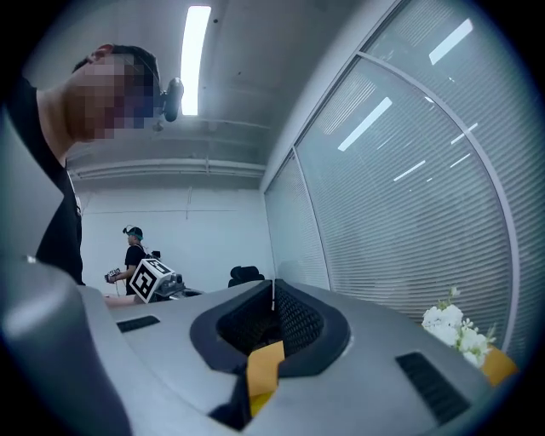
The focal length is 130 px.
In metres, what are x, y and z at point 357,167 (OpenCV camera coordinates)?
(0.538, -0.318, 0.711)

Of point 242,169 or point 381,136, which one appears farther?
point 242,169

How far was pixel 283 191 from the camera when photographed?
165.8 centimetres

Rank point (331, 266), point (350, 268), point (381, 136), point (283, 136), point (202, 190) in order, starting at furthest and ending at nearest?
1. point (202, 190)
2. point (283, 136)
3. point (331, 266)
4. point (350, 268)
5. point (381, 136)

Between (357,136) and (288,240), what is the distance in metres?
1.238

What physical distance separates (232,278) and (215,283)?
1.122 feet

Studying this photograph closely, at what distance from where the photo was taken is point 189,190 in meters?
2.130

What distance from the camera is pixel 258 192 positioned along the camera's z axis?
2554 mm

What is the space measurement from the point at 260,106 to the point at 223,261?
268.1cm

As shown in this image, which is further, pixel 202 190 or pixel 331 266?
pixel 202 190

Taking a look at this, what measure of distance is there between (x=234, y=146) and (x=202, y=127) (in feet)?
2.453

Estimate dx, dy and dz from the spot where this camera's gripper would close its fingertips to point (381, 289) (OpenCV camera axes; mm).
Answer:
(621, 364, 441)

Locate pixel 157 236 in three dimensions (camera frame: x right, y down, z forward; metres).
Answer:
(-1.868, 0.316, 1.667)

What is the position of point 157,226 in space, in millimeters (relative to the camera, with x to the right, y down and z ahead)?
(-1931, 154, 1714)

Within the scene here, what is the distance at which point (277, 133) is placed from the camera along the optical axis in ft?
5.790

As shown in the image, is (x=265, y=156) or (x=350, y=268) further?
(x=265, y=156)

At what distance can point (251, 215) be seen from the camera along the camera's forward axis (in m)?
2.314

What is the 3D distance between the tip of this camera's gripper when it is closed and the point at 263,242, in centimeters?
211.2

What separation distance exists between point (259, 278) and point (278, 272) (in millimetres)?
354

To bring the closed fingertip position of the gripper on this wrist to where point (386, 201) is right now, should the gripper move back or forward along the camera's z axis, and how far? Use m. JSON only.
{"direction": "forward", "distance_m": 0.451}

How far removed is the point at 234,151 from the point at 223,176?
1.967 feet

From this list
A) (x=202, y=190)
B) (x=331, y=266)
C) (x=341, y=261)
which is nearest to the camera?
(x=341, y=261)

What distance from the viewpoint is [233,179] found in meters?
2.516

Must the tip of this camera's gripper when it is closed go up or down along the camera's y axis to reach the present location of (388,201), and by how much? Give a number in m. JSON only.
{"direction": "up", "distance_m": 0.135}

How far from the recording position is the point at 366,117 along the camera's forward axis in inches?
22.86

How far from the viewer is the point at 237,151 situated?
98.63 inches

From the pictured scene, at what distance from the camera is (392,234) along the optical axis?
0.527 m
